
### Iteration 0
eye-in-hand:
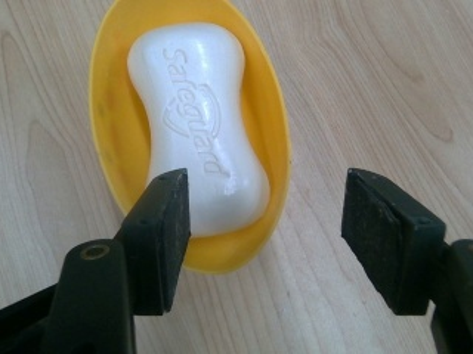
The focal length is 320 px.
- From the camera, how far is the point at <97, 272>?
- Approx. 6.1 centimeters

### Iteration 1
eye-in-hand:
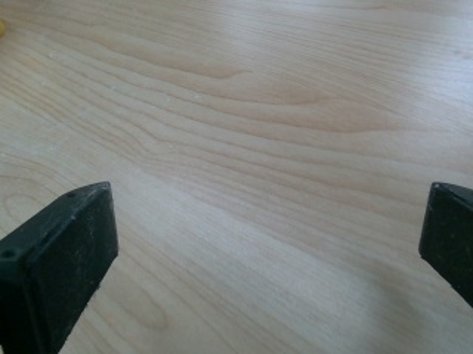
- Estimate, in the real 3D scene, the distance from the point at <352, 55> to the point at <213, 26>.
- Approx. 9.7 centimeters
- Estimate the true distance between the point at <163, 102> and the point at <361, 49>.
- Approx. 12.0 centimeters
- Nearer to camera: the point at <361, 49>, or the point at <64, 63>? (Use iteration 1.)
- The point at <361, 49>
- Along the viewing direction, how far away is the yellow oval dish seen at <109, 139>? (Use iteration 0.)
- Approx. 13.6 centimeters
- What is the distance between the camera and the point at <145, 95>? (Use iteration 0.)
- Approx. 13.2 centimeters
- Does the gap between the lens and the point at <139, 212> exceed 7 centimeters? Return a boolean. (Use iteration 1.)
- True
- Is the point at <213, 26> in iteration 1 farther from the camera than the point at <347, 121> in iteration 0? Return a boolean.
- True
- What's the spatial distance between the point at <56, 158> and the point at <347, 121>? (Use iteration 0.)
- Approx. 16.7 centimeters
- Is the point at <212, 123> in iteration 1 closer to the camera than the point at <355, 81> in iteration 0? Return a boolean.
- True
